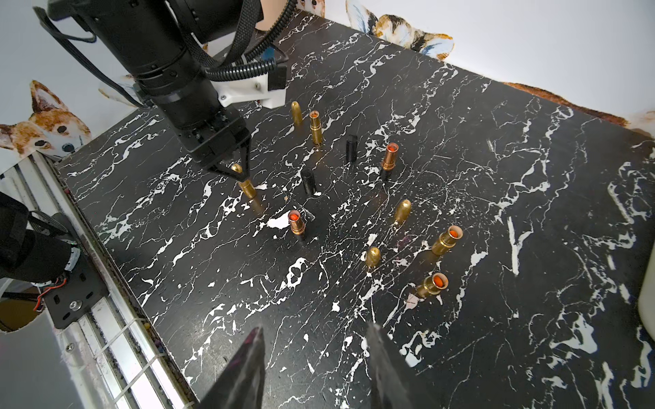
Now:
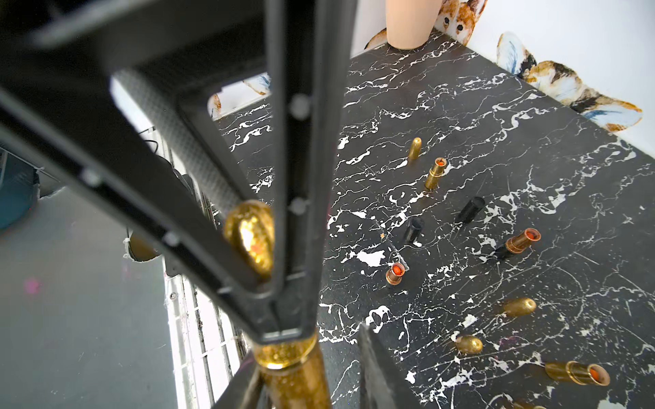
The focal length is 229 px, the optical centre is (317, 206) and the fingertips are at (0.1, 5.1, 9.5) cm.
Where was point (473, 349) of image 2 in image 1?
[373, 257]
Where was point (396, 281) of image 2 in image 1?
[299, 228]
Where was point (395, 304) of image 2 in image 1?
[310, 251]
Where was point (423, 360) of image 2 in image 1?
[342, 288]
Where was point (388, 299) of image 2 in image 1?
[303, 250]
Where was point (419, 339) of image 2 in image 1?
[335, 272]
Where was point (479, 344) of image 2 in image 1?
[376, 251]
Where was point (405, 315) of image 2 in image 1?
[320, 257]
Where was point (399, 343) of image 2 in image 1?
[320, 283]
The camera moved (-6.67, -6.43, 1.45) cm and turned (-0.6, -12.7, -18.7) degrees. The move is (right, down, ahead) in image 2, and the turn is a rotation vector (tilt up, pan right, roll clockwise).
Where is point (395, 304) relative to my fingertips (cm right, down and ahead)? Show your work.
Same point in image 1: (310, 251)
Lens distortion: small, but non-square pixels can throw off triangulation
Estimated depth ≈ 32.3 cm
Right of the camera ≈ 11.0 cm
Down from the camera ≈ 12.8 cm
From the fingertips = (right, down, depth) - fingertips = (11.0, 12.8, 32.3) - (0.1, 5.1, 9.5) = (10.9, 7.7, 22.8) cm
If I closed now, would that point be between the fingertips? no
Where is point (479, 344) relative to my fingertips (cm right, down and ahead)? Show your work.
Same point in image 1: (376, 251)
Lens distortion: small, but non-square pixels can throw off triangulation
Estimated depth ≈ 26.0 cm
Right of the camera ≈ 18.4 cm
Down from the camera ≈ 14.6 cm
From the fingertips = (right, down, depth) - fingertips = (18.4, 14.6, 26.0) - (0.1, 5.1, 9.5) = (18.3, 9.5, 16.5) cm
If I closed now, would that point be between the fingertips? no
